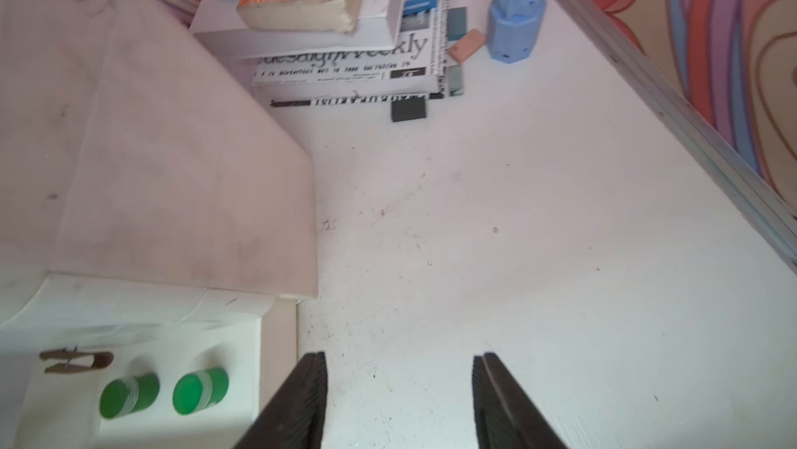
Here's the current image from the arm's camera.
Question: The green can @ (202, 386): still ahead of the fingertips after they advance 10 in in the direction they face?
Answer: no

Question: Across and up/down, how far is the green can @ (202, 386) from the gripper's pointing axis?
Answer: 20.2 cm left / 19.3 cm down

